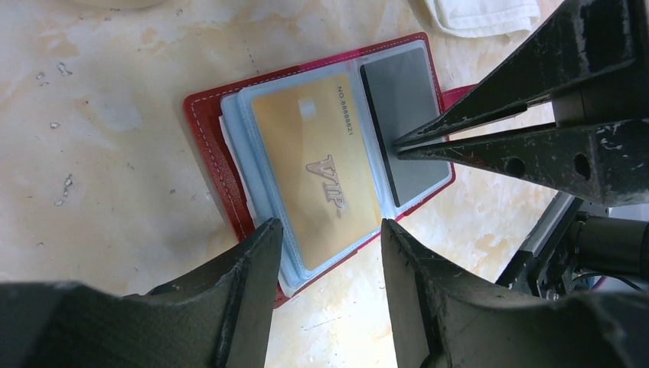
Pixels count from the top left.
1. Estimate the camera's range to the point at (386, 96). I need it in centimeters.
18.7 centimeters.
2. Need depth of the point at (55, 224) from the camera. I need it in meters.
0.112 meters.
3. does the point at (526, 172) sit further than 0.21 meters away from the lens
No.
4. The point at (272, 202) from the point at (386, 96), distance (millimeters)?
90 millimeters.
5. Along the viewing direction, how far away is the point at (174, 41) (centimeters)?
13.0 centimeters.
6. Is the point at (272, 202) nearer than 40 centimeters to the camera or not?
Yes.
